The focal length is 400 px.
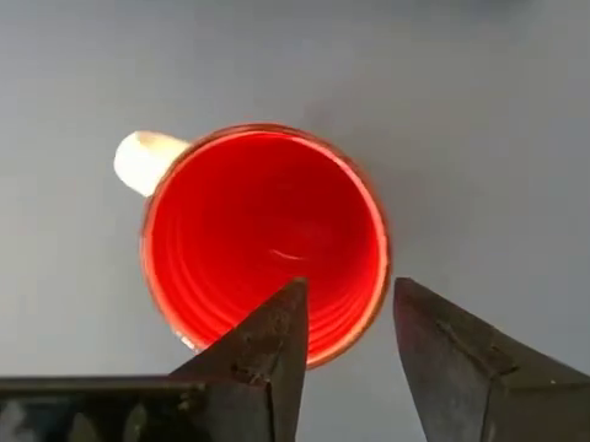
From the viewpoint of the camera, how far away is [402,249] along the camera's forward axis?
23.1 centimetres

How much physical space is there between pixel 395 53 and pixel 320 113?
51 mm

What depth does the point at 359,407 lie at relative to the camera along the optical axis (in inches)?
10.01

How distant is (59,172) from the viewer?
256 millimetres

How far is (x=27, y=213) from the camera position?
0.265 meters

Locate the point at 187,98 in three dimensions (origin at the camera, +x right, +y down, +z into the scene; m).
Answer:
(-0.062, -0.071, 0.234)

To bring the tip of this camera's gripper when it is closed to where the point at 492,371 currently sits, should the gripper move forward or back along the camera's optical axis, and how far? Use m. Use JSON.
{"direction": "back", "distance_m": 0.051}

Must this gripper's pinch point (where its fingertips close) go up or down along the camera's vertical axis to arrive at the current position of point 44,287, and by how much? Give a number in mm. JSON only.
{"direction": "down", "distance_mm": 25}

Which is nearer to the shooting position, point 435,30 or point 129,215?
point 435,30

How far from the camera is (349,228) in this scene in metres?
0.215

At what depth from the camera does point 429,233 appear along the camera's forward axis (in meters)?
0.227

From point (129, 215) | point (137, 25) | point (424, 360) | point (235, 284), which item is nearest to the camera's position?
point (424, 360)

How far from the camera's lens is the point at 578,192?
210 mm

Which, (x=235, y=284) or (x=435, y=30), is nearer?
(x=235, y=284)

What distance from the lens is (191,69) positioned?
0.231 meters

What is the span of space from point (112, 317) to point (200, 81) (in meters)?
0.164

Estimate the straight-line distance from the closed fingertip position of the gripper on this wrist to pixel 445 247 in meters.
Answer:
0.139

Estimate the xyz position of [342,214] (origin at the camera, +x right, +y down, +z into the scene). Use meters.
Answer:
(0.026, -0.004, 0.216)

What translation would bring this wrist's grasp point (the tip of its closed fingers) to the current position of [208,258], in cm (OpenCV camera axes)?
(-5.3, -0.4, 6.6)

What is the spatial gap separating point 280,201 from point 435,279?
10.2cm

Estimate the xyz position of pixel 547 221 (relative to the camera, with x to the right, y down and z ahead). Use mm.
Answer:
(142, 0, 215)

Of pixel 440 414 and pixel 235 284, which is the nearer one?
pixel 440 414

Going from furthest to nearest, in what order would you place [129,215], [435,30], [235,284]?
[129,215] > [435,30] > [235,284]

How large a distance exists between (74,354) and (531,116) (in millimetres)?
325

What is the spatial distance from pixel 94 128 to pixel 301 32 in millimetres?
137

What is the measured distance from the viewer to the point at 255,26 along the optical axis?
22.1 centimetres

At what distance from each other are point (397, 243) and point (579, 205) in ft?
0.334
